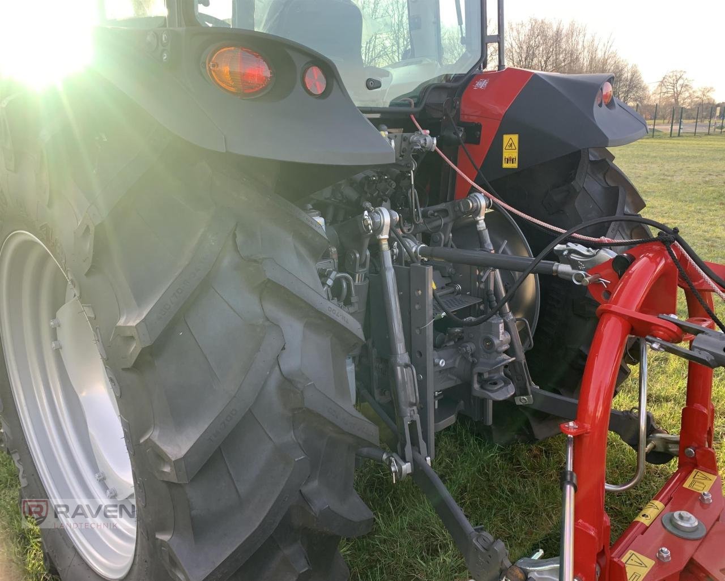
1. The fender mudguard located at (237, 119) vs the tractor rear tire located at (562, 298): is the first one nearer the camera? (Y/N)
Y.
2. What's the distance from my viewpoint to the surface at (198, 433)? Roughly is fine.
1.8 meters.
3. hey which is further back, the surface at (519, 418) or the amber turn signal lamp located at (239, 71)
The surface at (519, 418).
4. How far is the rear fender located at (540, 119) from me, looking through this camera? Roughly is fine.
2.6 meters.
